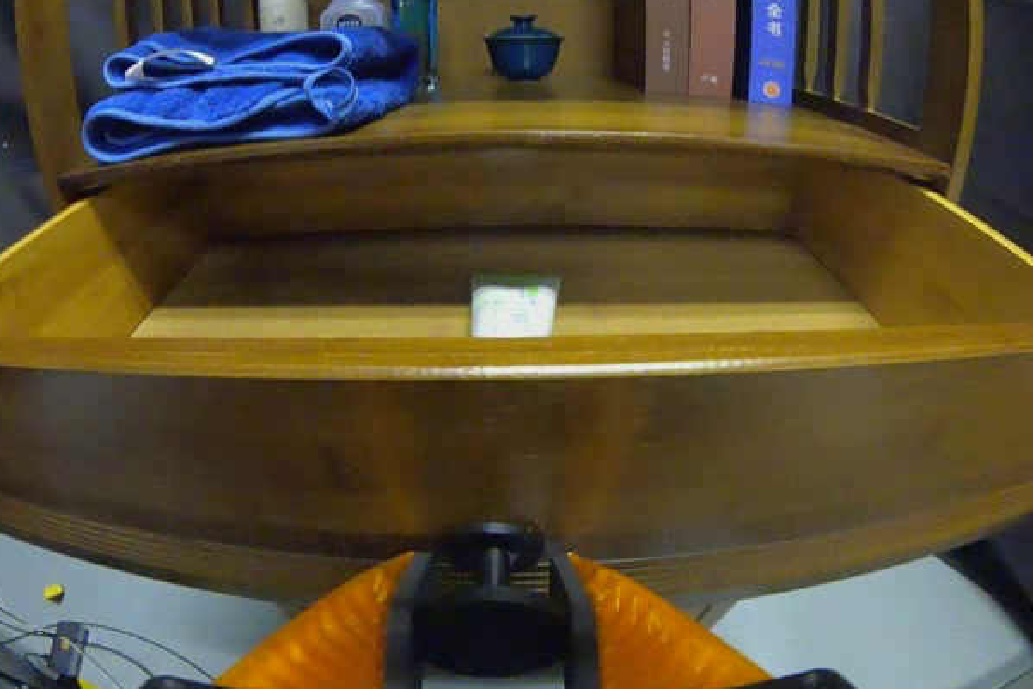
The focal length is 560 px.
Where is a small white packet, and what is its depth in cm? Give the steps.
Position in the image: (514, 304)
Edges: (468, 304), (557, 304)
Size in pixels = 557 - 468 = 89 px
Physical size: about 5.1 cm
Distance from the camera = focal length * physical size / size in pixels = 560 * 5.1 / 89 = 32.1 cm
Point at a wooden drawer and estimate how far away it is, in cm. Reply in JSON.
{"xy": [501, 430], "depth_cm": 11.7}
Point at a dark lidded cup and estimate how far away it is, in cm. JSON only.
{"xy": [523, 48], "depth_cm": 41.6}
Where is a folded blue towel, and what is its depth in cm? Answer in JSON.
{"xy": [251, 90], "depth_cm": 24.7}
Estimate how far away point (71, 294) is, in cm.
25.7
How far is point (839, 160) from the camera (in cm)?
24.3
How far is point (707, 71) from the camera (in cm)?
38.2
